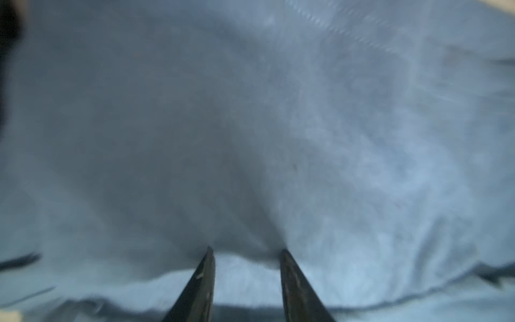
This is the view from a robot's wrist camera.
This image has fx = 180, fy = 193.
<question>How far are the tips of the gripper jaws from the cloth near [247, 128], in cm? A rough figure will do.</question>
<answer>It measures 6 cm.</answer>
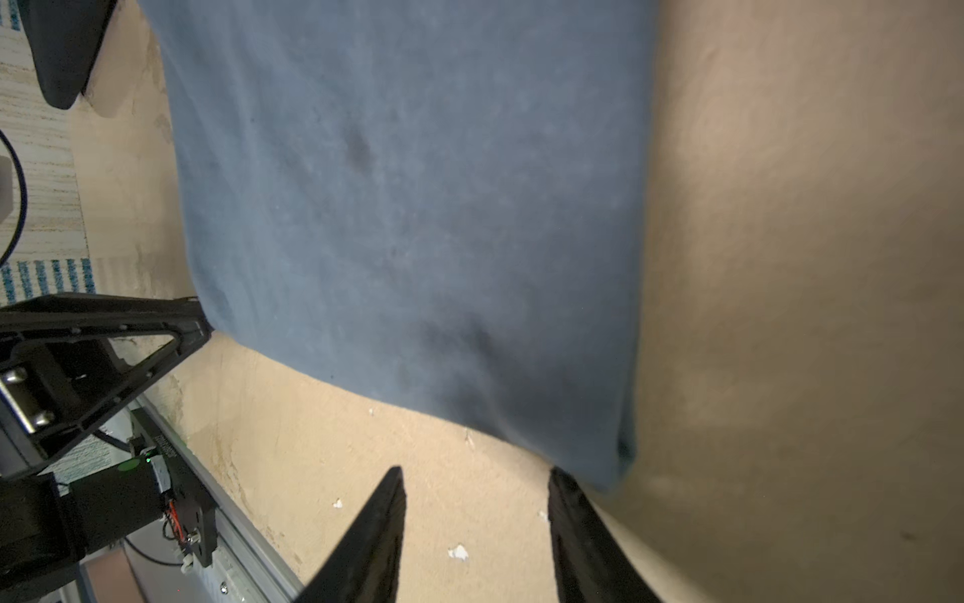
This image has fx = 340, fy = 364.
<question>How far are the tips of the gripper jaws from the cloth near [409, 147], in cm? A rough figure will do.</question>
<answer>It measures 9 cm.</answer>
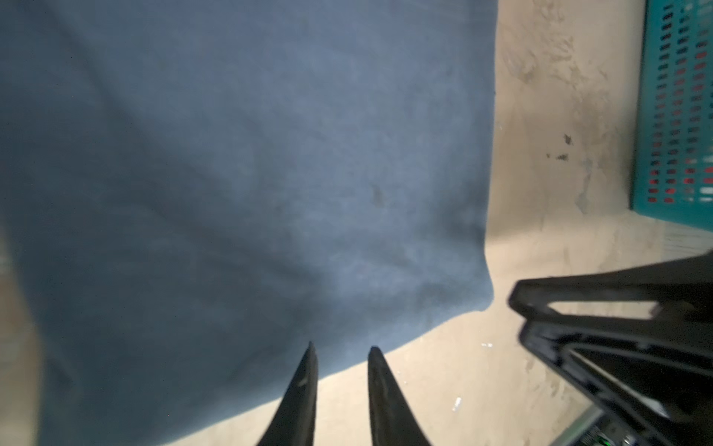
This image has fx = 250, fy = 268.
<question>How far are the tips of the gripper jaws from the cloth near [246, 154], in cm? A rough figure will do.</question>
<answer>It measures 8 cm.</answer>
